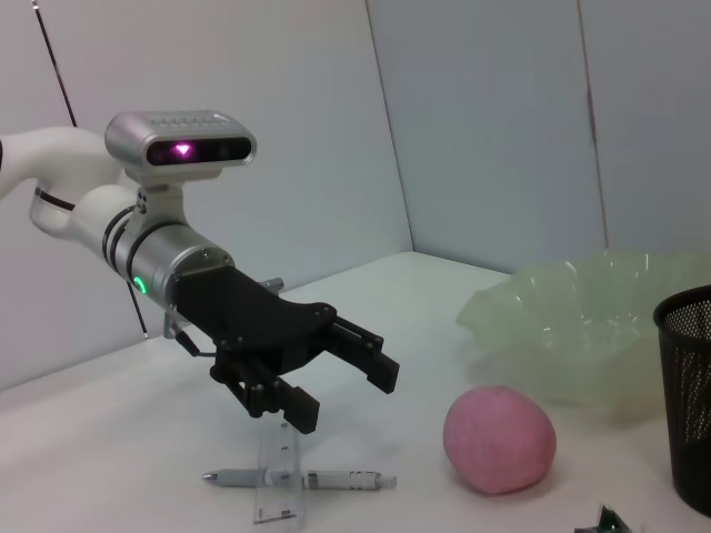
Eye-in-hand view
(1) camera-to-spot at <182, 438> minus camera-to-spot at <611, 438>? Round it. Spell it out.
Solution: thirteen centimetres
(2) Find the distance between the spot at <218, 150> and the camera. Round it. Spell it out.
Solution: forty-five centimetres
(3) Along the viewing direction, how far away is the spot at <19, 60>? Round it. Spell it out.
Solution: seventy-five centimetres
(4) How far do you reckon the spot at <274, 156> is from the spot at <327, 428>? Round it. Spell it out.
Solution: forty-six centimetres
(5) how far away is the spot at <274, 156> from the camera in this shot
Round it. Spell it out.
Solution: eighty-nine centimetres
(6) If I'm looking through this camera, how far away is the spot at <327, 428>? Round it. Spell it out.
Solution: fifty-four centimetres
